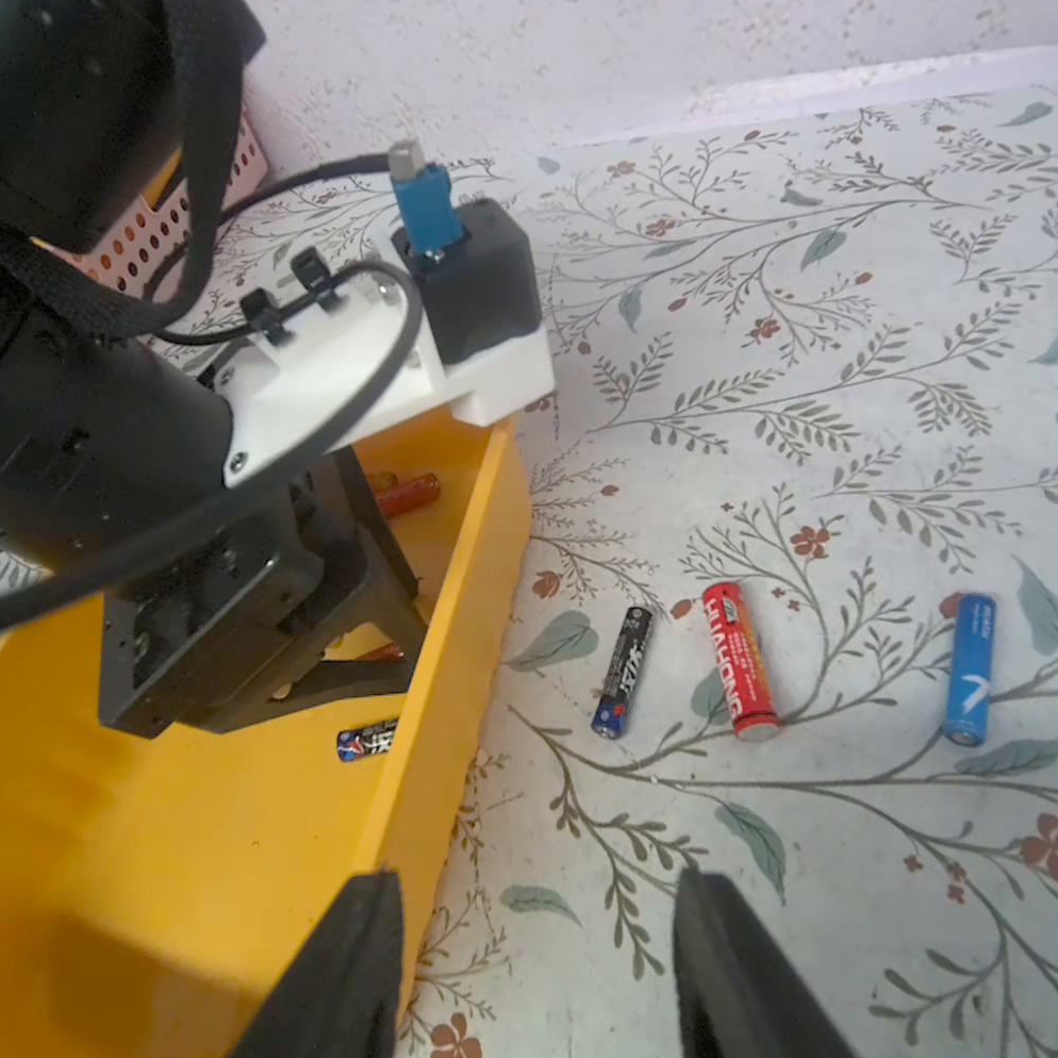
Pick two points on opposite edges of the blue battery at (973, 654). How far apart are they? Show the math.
Actual size ≈ 4.4 cm
Opposite edges: (962, 744), (982, 594)
Size in the image = √((982 − 962)² + (744 − 594)²) = 151 px
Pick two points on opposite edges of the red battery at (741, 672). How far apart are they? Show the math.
Actual size ≈ 4.8 cm
Opposite edges: (718, 584), (760, 740)
Size in the image = √((760 − 718)² + (740 − 584)²) = 162 px
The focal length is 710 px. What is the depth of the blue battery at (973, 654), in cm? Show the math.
Distance = focal length × actual size / size in the image = 710 × 4.4 / 151 = 20.7 cm
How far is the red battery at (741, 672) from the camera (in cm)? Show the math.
Distance = focal length × actual size / size in the image = 710 × 4.8 / 162 = 21.0 cm
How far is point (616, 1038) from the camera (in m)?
0.183
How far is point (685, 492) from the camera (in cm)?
28.4
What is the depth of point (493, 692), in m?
0.253
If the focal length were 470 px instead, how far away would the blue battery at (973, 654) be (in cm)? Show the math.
Distance = focal length × actual size / size in the image = 470 × 4.4 / 151 = 13.7 cm
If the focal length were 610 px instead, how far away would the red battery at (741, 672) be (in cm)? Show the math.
Distance = focal length × actual size / size in the image = 610 × 4.8 / 162 = 18.1 cm
